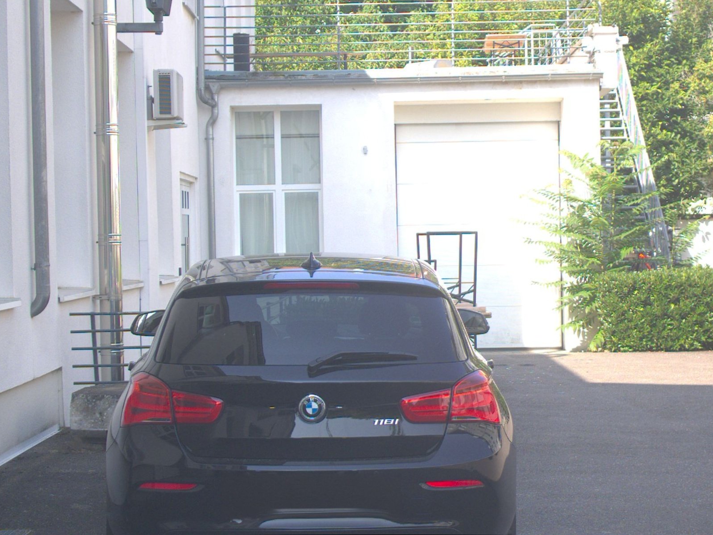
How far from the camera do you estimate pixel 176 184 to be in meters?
18.8

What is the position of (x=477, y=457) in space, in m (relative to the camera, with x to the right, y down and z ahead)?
(0.47, 0.74, 5.97)

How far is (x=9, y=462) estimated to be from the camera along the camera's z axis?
1010cm

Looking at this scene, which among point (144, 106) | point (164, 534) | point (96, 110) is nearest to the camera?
point (164, 534)

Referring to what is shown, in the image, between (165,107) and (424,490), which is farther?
(165,107)

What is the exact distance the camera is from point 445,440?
19.7ft

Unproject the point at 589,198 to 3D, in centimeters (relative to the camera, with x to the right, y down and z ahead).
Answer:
(334, -99, 2183)

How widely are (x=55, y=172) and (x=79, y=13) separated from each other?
263 centimetres

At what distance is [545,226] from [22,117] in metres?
13.2

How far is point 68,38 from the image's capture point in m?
13.0

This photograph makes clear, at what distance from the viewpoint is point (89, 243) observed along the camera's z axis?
13.2 metres

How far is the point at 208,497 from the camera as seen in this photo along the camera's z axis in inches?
231

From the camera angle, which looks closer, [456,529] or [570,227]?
[456,529]

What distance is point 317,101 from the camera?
72.1 feet

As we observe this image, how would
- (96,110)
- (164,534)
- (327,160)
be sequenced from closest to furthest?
(164,534) → (96,110) → (327,160)

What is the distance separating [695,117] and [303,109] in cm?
1352

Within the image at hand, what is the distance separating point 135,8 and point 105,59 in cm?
185

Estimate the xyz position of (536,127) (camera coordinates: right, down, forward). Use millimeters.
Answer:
(2668, -2066, 22630)

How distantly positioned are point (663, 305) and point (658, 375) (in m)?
3.45

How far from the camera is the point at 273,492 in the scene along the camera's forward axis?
5940mm

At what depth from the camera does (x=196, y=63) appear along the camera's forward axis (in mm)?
20395

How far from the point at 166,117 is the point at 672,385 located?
20.2ft

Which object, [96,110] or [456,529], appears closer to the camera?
[456,529]
